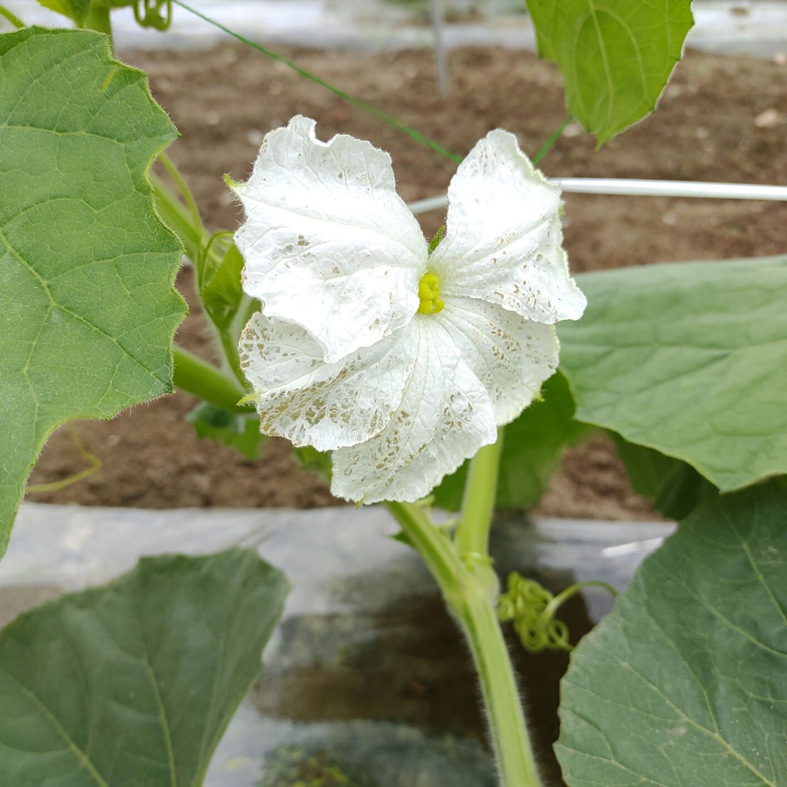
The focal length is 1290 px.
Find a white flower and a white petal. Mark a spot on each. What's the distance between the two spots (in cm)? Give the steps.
White flower: at (397, 305), depth: about 30.1 cm
White petal: at (330, 239), depth: about 29.5 cm
Difference across the image: about 2.1 cm
Depth difference = 30.1 - 29.5 = 0.6 cm
Straight-line distance = sqrt(difference across the image^2 + depth difference^2) = sqrt(2.1^2 + 0.6^2) = 2.2 cm
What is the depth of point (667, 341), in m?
0.416
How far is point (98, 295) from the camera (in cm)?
30.5
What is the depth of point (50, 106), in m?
0.316
